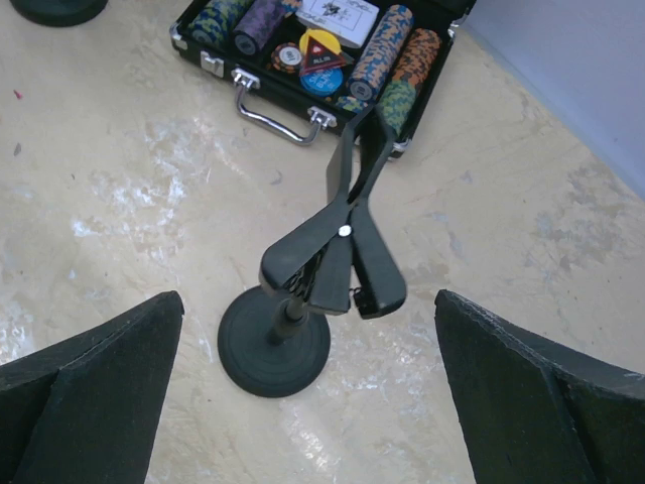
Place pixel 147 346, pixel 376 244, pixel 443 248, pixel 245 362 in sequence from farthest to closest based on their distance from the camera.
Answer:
pixel 443 248, pixel 245 362, pixel 376 244, pixel 147 346

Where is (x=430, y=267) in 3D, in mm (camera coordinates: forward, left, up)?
(491, -120, -29)

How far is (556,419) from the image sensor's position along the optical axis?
77mm

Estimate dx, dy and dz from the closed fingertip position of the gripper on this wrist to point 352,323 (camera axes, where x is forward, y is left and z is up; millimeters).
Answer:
(304, -36, -55)

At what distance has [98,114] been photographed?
0.47 meters

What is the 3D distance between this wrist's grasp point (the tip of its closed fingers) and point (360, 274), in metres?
0.03

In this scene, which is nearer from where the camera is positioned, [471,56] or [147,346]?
[147,346]

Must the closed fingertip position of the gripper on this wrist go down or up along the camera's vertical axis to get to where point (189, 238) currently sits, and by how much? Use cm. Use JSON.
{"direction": "up", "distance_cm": 3.2}

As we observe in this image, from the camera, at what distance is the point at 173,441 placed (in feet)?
1.26

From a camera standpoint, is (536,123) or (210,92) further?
(536,123)

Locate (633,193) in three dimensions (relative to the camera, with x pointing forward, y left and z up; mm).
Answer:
(588, -414, 65)

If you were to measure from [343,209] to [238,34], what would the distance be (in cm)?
42.6

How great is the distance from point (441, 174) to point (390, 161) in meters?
0.07

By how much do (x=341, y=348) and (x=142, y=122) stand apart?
1.073ft

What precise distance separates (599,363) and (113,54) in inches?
22.24

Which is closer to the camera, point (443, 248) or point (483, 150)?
point (443, 248)

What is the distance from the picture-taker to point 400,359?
449 mm

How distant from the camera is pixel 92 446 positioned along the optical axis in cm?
8.6

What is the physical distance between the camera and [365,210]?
0.504 ft

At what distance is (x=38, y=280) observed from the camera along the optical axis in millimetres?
405

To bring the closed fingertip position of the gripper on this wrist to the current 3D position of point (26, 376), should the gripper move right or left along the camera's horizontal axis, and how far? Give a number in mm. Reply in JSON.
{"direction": "left", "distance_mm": 46}

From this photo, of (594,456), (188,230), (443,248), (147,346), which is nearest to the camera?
(594,456)

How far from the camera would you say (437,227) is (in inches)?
20.09

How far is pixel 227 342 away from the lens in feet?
1.36

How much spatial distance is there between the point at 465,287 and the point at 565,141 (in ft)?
0.89

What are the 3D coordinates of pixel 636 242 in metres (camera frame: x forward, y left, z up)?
(0.560, -0.399, -0.001)

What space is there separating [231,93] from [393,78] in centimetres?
19.2
